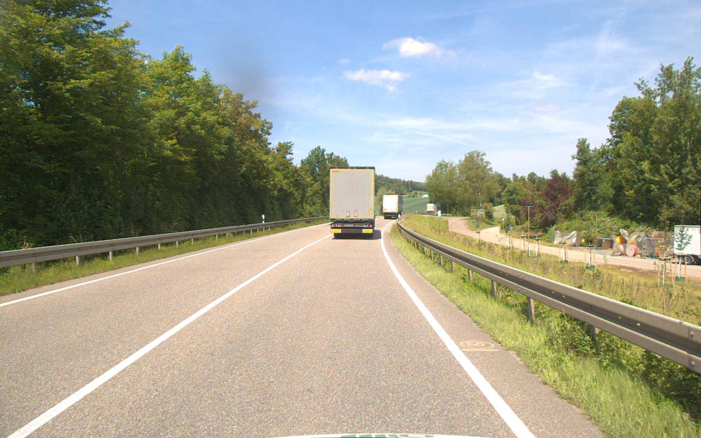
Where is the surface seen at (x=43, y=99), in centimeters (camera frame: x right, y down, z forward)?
(-1091, -385, 2056)

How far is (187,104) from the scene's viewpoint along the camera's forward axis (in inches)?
1215

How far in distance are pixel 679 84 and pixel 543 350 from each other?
67.9 metres

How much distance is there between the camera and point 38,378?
217 inches

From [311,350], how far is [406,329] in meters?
1.76

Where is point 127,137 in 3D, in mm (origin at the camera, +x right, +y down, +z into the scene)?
(-9964, -3226, 25647)

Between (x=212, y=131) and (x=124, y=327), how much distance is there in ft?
86.5

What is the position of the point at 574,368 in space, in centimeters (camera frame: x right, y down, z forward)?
(201, 134, 544)

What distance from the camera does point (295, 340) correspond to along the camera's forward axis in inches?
281

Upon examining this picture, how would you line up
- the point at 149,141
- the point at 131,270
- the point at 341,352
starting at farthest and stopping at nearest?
the point at 149,141 → the point at 131,270 → the point at 341,352

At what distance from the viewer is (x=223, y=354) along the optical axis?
6.35 metres

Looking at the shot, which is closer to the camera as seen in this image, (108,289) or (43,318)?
(43,318)

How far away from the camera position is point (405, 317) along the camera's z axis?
876cm

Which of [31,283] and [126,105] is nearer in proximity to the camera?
[31,283]

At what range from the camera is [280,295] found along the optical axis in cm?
1103

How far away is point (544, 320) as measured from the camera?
25.7ft

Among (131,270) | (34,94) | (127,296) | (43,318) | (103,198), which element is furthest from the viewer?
(103,198)

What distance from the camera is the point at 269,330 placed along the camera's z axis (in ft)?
25.3

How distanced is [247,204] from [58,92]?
27001 mm

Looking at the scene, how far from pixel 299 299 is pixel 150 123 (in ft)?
59.5

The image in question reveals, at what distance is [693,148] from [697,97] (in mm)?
7187

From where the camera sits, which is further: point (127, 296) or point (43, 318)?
point (127, 296)

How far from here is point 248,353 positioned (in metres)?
6.45
